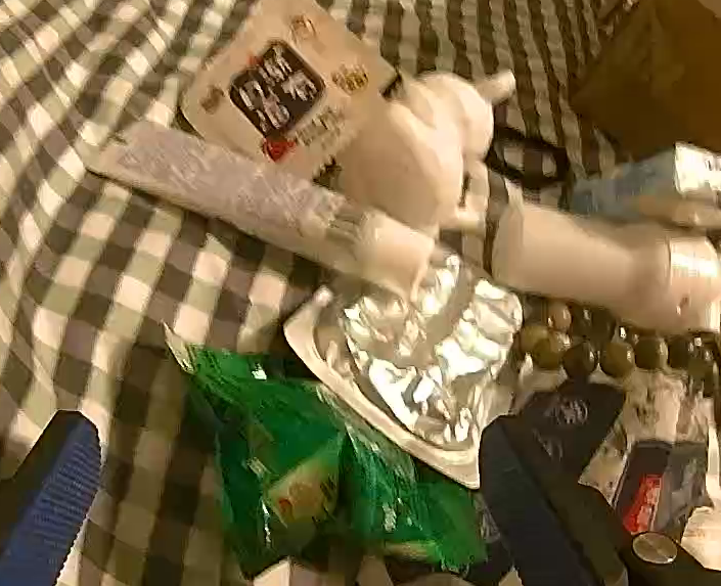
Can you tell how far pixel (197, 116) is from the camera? Estimated at 8.7 in.
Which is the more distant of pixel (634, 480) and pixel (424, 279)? Pixel (424, 279) is farther.
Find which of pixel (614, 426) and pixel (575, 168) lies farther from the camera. Pixel (575, 168) is further away.
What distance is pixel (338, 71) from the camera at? The camera is 8.0 in from pixel (338, 71).
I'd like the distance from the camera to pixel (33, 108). Looks like 7.0 in.
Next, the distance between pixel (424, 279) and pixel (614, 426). That's roughly 3.1 in.
